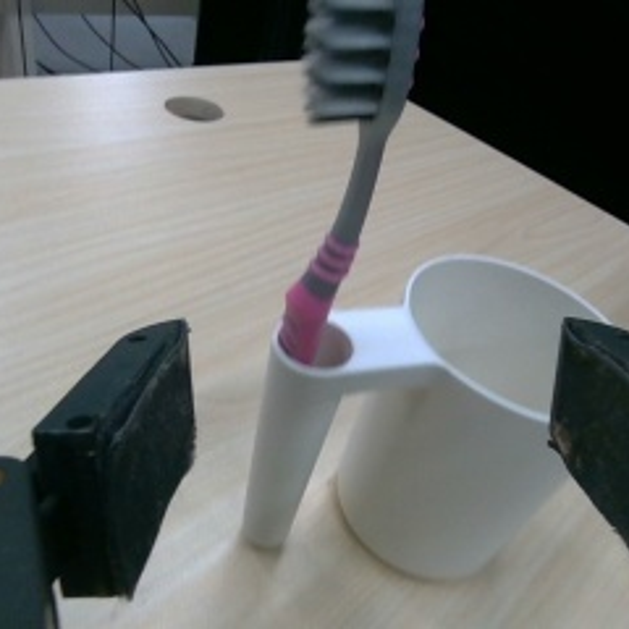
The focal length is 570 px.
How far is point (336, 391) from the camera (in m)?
0.14
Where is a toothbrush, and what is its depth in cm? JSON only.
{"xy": [362, 74], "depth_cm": 10.1}
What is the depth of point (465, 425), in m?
0.15
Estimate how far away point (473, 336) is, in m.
0.22
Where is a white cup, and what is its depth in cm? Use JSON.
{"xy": [452, 470], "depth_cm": 16.7}
